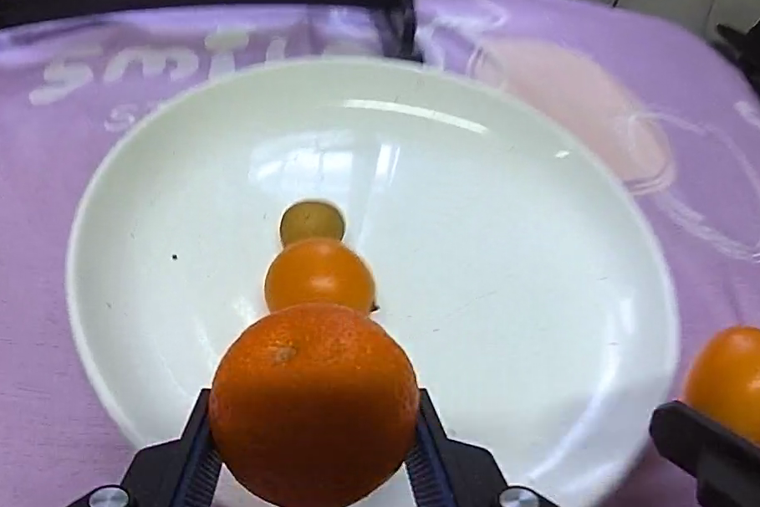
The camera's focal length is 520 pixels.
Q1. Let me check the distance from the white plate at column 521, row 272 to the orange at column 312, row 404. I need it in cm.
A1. 16.4 cm

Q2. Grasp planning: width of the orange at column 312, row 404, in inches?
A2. 1.7 in

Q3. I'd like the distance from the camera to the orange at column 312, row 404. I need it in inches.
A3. 3.7 in

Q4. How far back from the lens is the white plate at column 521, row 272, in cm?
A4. 22.4 cm

